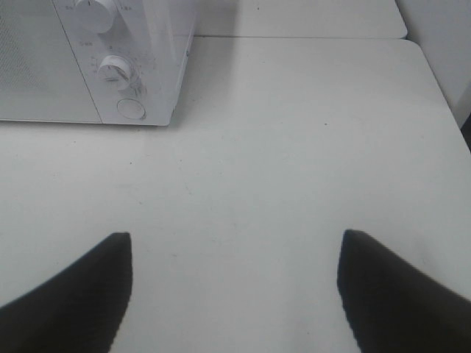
Q1. Which side, right or left, should the arm veer to avoid clipping the round button located at <129, 108>?
A1. right

Q2. Once the photo is flipped top to bottom, which side of the frame holds the round knob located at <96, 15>, right or left?
A2. left

